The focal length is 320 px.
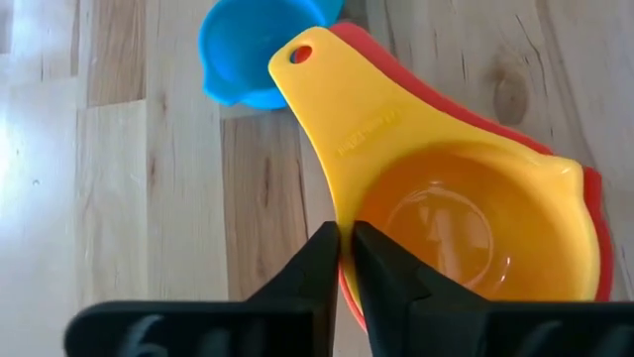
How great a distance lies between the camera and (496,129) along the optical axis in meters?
0.10

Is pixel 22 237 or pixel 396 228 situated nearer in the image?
pixel 396 228

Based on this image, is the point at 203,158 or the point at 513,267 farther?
the point at 203,158

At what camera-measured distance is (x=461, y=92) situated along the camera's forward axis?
167 millimetres

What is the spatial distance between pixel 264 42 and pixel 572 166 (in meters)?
0.14

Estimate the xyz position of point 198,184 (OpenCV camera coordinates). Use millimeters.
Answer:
(-65, 2, 174)

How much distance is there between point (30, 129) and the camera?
0.19m

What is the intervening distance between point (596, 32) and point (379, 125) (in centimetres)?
15.0

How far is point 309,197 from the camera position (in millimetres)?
167

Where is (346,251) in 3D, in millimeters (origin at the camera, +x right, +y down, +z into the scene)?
(8, 21, 97)

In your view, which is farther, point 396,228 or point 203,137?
point 203,137

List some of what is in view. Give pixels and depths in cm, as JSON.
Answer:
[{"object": "yellow cup", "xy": [447, 214], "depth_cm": 11.2}]

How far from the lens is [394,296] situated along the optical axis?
6.5cm

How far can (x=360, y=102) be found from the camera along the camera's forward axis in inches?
4.27

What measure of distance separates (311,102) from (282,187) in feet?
0.22

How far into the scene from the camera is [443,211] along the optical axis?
11.2cm

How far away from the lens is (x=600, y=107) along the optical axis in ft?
0.52

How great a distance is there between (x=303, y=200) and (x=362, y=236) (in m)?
0.08
